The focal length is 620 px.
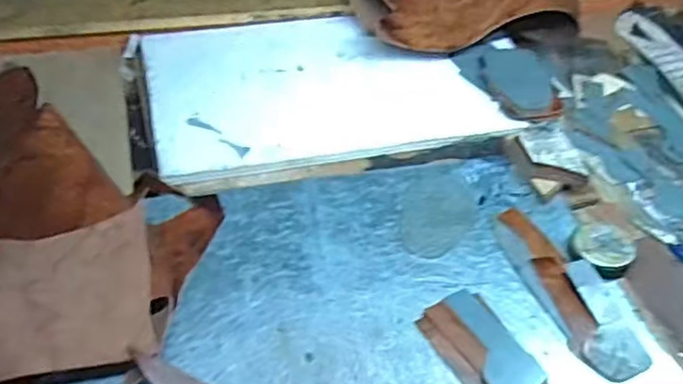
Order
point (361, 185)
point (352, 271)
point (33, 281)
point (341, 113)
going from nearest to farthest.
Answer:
point (33, 281) → point (352, 271) → point (361, 185) → point (341, 113)

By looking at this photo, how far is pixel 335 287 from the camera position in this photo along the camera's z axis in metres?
0.736

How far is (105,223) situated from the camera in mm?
724

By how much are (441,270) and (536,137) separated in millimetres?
270

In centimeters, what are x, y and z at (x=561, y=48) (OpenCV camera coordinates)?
(38.9, -25.1, 115.3)

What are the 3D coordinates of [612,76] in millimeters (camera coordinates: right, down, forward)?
(463, -193, 1108)

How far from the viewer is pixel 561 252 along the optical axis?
793 millimetres

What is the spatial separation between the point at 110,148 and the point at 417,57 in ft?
1.634

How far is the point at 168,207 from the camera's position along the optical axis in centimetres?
81.2

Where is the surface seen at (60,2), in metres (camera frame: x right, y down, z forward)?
(-0.473, -0.315, 1.074)

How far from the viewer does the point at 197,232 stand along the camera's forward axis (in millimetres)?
789

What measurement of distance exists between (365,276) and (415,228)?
0.353ft

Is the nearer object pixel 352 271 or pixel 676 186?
pixel 352 271

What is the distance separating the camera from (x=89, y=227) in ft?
2.343

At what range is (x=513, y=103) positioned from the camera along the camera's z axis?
94.9 centimetres

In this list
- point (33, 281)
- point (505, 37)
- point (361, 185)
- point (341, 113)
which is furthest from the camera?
point (505, 37)

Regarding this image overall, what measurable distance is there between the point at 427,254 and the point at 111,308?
380 millimetres

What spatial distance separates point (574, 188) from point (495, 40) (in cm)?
34.1

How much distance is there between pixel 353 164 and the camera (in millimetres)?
905

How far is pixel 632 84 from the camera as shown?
1098mm

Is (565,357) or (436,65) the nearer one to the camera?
(565,357)

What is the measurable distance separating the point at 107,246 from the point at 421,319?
0.367m

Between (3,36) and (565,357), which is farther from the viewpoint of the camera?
(3,36)
